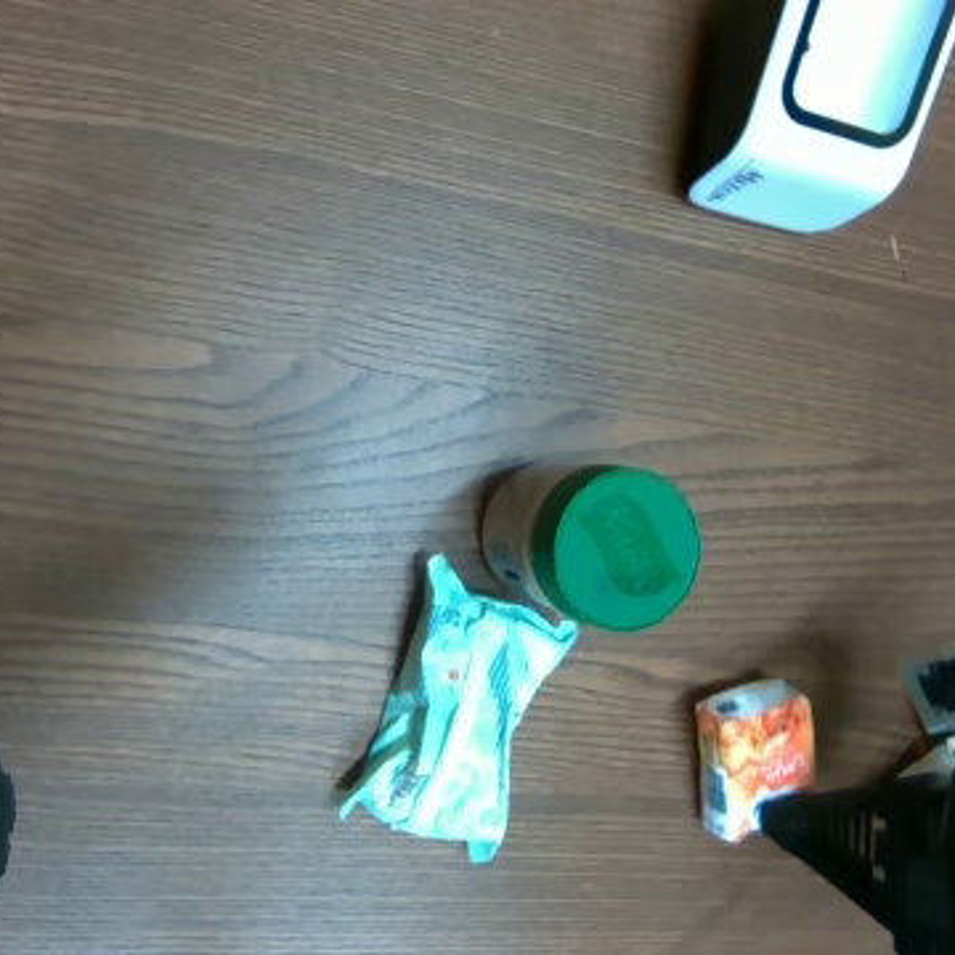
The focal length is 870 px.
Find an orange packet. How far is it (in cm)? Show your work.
Pixel: (754, 717)
Edge pixels: (701, 764), (812, 757)
Size in the image = sqrt((812 - 701)^2 + (764 - 757)^2) = 111 px
Physical size ≈ 5.9 cm
Depth = focal length * physical size / size in the image = 870 * 5.9 / 111 = 46.2 cm
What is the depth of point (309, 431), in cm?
38.8
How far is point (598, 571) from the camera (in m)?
0.337
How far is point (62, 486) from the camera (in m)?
0.360
